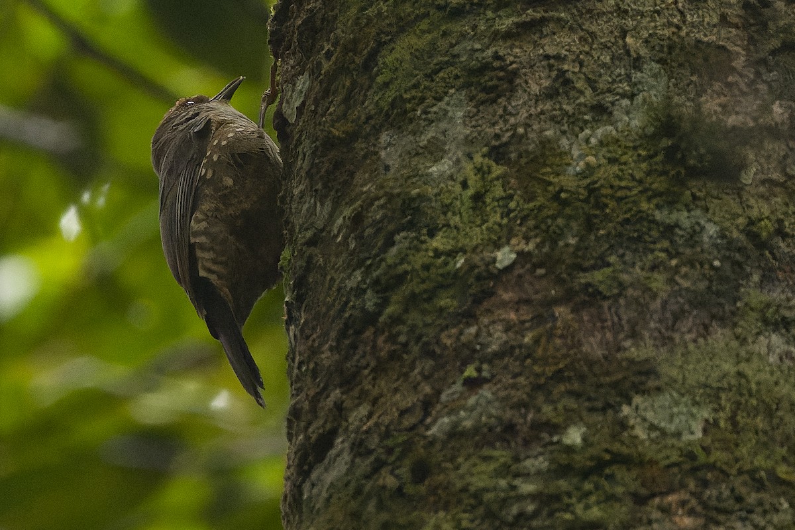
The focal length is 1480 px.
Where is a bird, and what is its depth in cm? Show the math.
Location: (221, 216)
Edges: (207, 97), (262, 405)
Size in pixels = √((262 - 207)² + (405 - 97)²) = 313 px
True size ≈ 13.0 cm
Distance from the camera = focal length · true size / size in pixels = 1480 · 13.0 / 313 = 61.5 cm
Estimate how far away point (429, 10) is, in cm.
44.0
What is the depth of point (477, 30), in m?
0.43
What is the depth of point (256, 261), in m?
0.61
